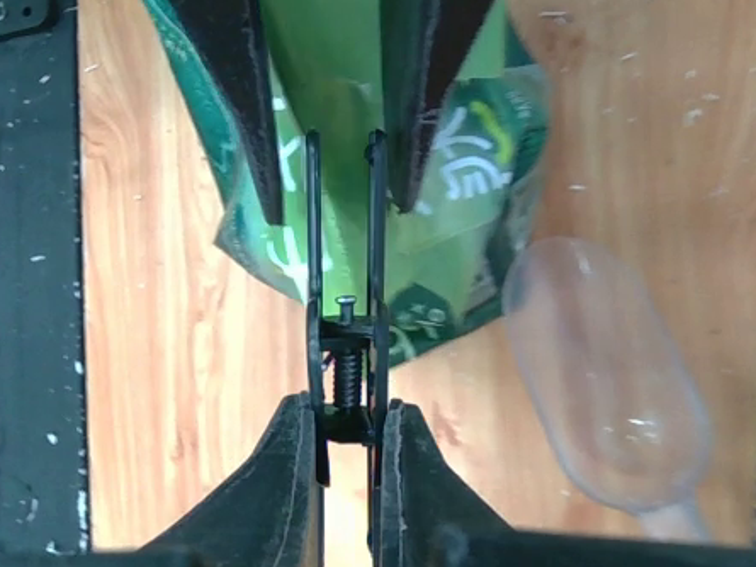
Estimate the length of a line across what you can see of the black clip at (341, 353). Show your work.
True size: about 1.5 cm
Endpoints: (308, 353), (388, 353)
Apparent size = 388 - 308 = 80 px
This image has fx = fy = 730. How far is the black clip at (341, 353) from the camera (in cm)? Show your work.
Depth = focal length * true size / apparent size = 730 * 1.5 / 80 = 13.7 cm
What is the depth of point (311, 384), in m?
0.140
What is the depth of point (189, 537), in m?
0.082
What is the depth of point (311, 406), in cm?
13.8
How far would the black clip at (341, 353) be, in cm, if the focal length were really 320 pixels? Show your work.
Depth = focal length * true size / apparent size = 320 * 1.5 / 80 = 6.0 cm
